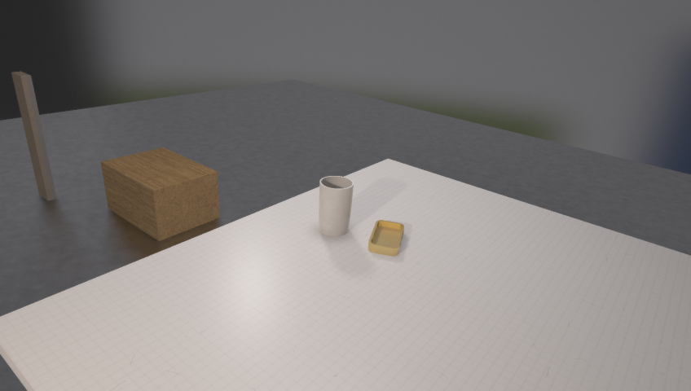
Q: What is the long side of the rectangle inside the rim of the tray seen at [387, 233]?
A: 9.3 centimeters
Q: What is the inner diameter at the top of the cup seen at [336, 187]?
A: 5.8 centimeters
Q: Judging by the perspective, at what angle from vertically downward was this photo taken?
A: 65 deg
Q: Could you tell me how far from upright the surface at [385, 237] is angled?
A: 90 deg
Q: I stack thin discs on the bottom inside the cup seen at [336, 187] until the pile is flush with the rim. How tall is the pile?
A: 9.6 centimeters
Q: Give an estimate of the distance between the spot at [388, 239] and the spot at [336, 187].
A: 14.2 centimeters
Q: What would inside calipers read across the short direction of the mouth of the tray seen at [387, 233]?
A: 4.7 centimeters
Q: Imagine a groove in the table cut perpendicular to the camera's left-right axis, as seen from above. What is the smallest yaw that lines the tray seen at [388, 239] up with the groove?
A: 11 deg
